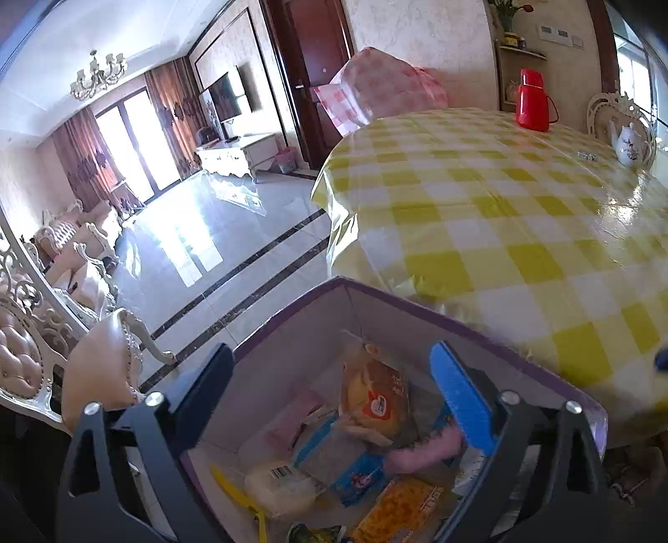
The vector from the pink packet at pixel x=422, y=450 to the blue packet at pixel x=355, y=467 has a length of 6cm.
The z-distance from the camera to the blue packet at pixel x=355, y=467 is 18cm.
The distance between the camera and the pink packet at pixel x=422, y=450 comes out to 17cm.
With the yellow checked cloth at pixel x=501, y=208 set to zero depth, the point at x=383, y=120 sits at 49cm.
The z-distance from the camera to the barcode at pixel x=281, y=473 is 19cm.
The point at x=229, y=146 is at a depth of 296cm.
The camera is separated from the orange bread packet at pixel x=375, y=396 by 20cm.
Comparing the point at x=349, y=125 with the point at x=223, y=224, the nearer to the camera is the point at x=349, y=125.
